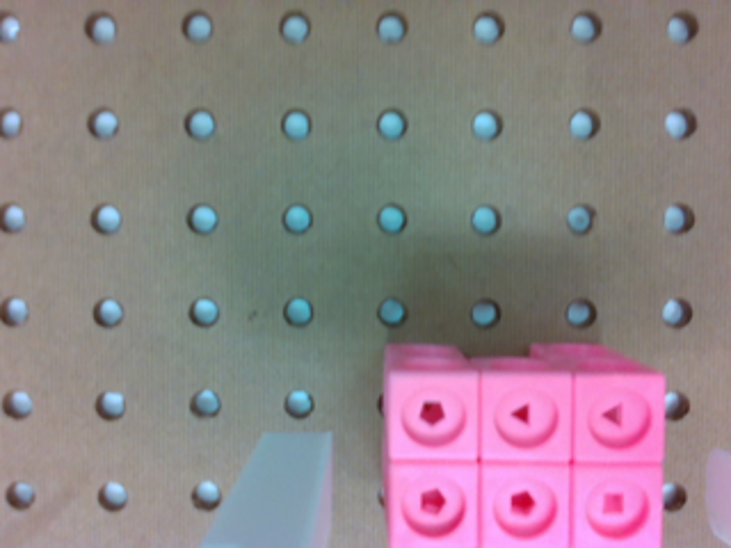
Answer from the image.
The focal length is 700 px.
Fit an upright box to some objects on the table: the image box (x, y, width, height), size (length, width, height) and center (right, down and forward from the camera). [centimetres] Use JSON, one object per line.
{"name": "pink plastic block", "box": [384, 345, 96, 116], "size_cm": [2.0, 2.0, 4.0], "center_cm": [1.4, 2.9, 16.9]}

